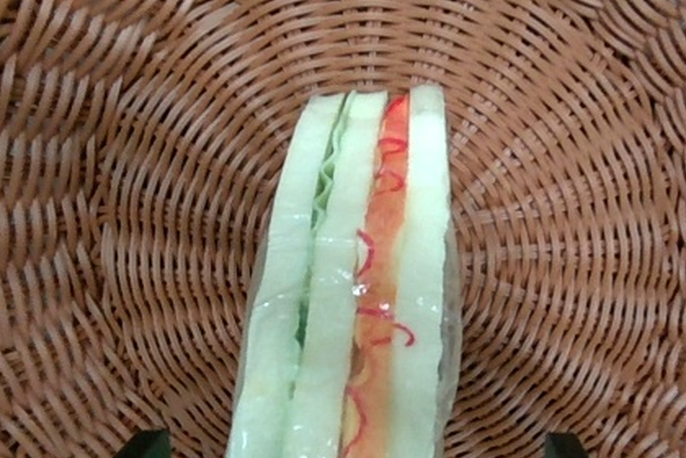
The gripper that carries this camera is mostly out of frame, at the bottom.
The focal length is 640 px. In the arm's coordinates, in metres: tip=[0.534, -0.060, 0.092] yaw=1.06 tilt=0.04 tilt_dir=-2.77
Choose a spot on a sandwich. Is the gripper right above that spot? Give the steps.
Sandwich: at (348, 362)
Where the gripper would land: (362, 442)
Gap right in the image ≈ -0.002 m
Gap up in the image ≈ 0.024 m
Image right, in the arm's axes = (cos(yaw), sin(yaw)) = (cos(1.06), sin(1.06)) = (0.489, 0.872)
Image up, in the arm's axes = (-sin(yaw), cos(yaw)) = (-0.872, 0.489)
Move = gap right × image right + gap up × image up = -0.002 × (0.489, 0.872) + 0.024 × (-0.872, 0.489) = (-0.022, 0.010) m
Target = tip + move = (0.534, -0.060) + (-0.022, 0.010) = (0.512, -0.050) m
Length of the move = √((-0.022)² + 0.010²) = 0.024 m
Lined up (within 0.02 m)? 0.024 ≥ 0.02, so no
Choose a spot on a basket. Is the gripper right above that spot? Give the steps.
Basket: at (667, 133)
Where the gripper would land: (362, 442)
Gap right in the image ≈ 0.102 m
Gap up in the image ≈ 0.080 m
Image right, in the arm's axes = (cos(yaw), sin(yaw)) = (cos(1.06), sin(1.06)) = (0.489, 0.872)
Image up, in the arm's axes = (-sin(yaw), cos(yaw)) = (-0.872, 0.489)
Move = gap right × image right + gap up × image up = 0.102 × (0.489, 0.872) + 0.080 × (-0.872, 0.489) = (-0.020, 0.128) m
Target = tip + move = (0.534, -0.060) + (-0.020, 0.128) = (0.514, 0.068) m
Length of the move = √((-0.020)² + 0.128²) = 0.130 m
Lined up (within 0.02 m)? 0.130 ≥ 0.02, so no
